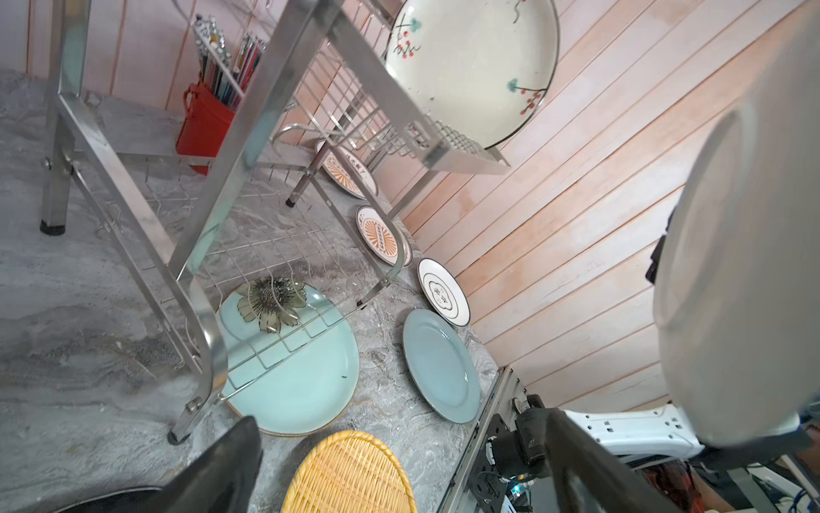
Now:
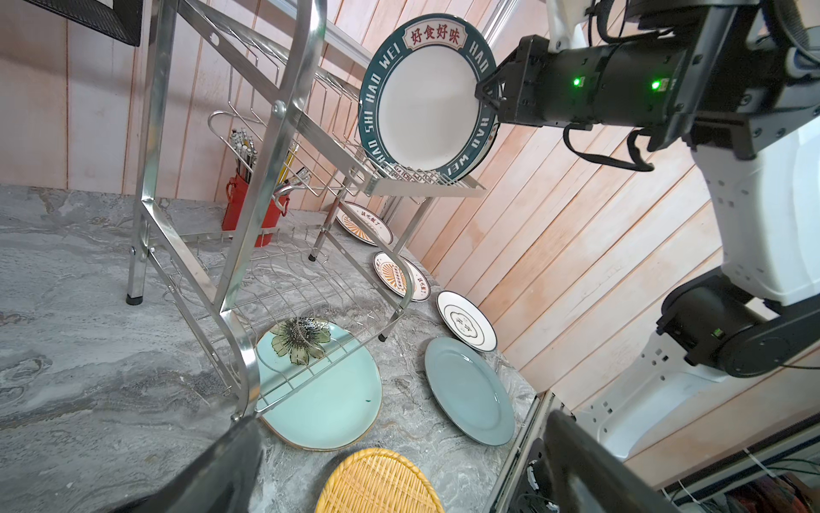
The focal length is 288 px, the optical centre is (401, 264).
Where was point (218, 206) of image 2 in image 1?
[170, 118]
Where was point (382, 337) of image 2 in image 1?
[360, 304]
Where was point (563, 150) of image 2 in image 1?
[574, 131]
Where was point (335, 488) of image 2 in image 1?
[305, 476]
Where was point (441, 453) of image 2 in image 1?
[411, 431]
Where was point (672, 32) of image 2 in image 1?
moved
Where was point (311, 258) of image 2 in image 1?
[289, 204]
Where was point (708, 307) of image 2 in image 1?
moved
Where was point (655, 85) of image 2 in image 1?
moved
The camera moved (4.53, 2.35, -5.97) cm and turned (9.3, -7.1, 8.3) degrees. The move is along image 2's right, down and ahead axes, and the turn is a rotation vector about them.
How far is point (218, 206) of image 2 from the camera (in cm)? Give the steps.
In image 1: (170, 118)
Lens distortion: small, but non-square pixels can throw off triangulation
Depth ≈ 59.8 cm
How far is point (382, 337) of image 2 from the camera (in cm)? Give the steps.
In image 1: (360, 304)
Lens distortion: small
Without the rotation = (360, 304) rotated by (-9.3, 7.1, -8.3) degrees = (405, 356)
Parallax in x = 405 − 382 = 23 px
Pixels from centre = 405 − 401 = 4 px
Depth = (focal length × move right − pixels from centre × move ahead) / parallax = (288 × 4.53 − 4 × (-5.97)) / 23 = (1304.64 − (-23.88)) / 23 = 1328.52 / 23 = 57.8 cm
